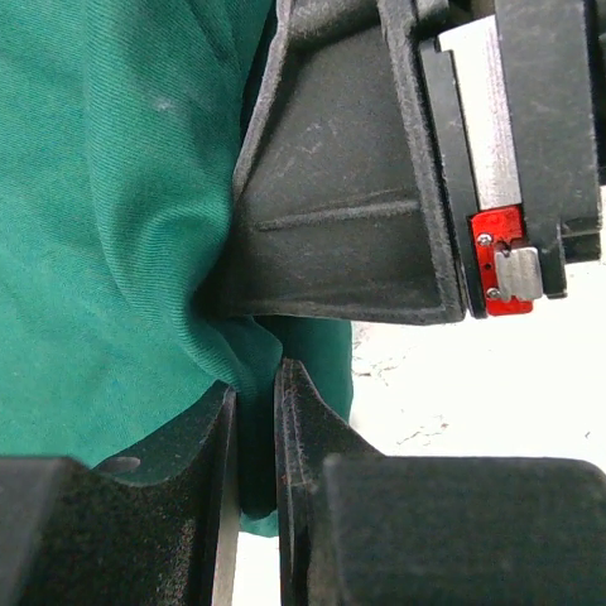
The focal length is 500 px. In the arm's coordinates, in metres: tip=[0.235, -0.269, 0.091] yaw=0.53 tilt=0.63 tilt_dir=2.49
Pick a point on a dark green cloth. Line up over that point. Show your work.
Dark green cloth: pixel (61, 135)
Going straight down, the gripper lands at: (273, 359)
Gap right in the picture: about -0.067 m
Gap up in the picture: about 0.069 m
Picture right, in the arm's axes = (cos(yaw), sin(yaw)) = (cos(0.53), sin(0.53)) = (0.863, 0.506)
Picture up, in the arm's axes = (-sin(yaw), cos(yaw)) = (-0.506, 0.863)
Move = gap right * picture right + gap up * picture up = -0.067 * (0.863, 0.506) + 0.069 * (-0.506, 0.863) = (-0.093, 0.026) m
Target = tip + move = (0.235, -0.269) + (-0.093, 0.026) = (0.142, -0.243) m
Distance to move = sqrt((-0.093)^2 + 0.026^2) = 0.097 m
Already lined up (within 0.02 m)? 0.097 >= 0.02, so no
